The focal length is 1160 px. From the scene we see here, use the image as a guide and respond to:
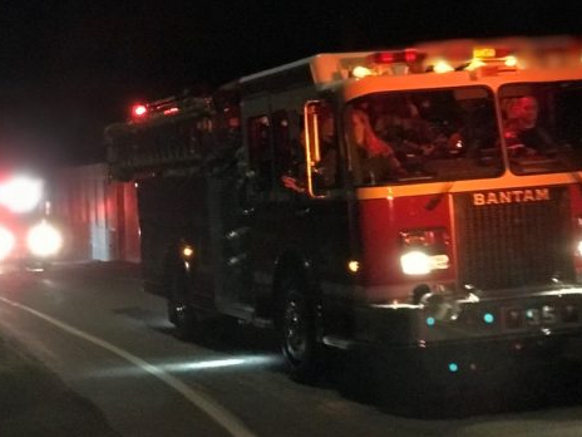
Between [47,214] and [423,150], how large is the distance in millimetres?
22184

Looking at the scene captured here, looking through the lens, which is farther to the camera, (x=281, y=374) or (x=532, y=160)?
(x=281, y=374)

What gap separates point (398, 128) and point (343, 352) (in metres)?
3.64

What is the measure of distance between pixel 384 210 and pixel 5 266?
24.5 metres

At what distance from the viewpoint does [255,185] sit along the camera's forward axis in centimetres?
1218

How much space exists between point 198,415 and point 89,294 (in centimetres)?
1285

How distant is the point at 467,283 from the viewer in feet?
31.9

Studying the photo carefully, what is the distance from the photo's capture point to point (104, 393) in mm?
10931

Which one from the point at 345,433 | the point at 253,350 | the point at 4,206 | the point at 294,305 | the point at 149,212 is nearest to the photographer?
the point at 345,433

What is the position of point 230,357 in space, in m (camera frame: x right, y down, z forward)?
(-0.70, 1.60, 13.41)

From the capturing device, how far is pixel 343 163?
987 cm

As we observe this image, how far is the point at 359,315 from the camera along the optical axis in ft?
31.8

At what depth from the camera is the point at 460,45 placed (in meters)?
10.4

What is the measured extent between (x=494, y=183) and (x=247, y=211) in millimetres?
3447

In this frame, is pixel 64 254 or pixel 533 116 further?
pixel 64 254

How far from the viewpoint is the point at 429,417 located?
9.36m

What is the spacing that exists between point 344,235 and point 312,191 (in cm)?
65

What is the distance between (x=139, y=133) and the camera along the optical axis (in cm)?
1656

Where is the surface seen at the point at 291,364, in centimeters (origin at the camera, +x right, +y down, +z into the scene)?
(1, 143, 1135)

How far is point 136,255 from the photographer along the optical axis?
31860 mm

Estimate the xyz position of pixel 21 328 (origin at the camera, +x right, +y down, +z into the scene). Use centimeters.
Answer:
(-383, 156, 1646)

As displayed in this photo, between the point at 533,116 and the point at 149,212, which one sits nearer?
the point at 533,116

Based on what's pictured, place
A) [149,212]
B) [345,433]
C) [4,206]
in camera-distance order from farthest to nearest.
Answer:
[4,206]
[149,212]
[345,433]
